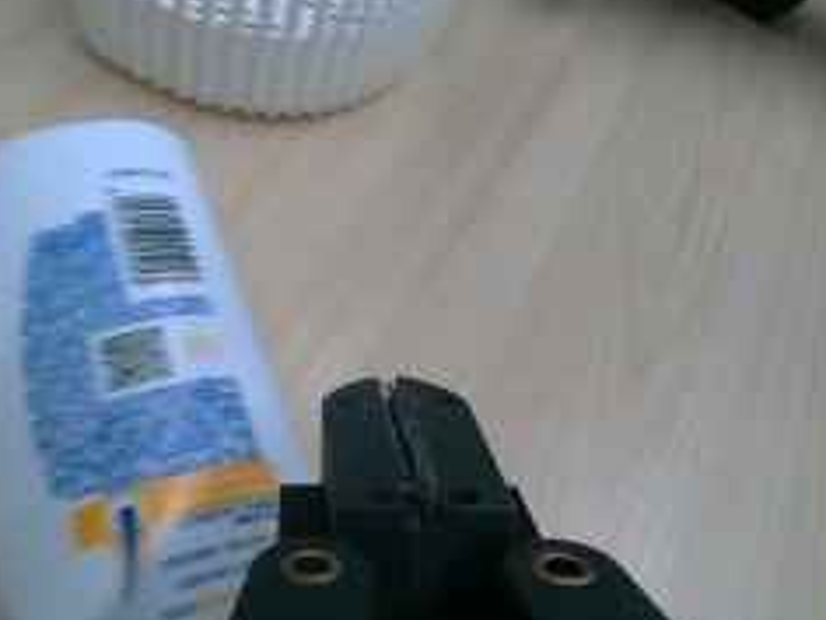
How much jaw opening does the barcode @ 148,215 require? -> The breadth of the barcode @ 148,215 is about 1.4 cm.
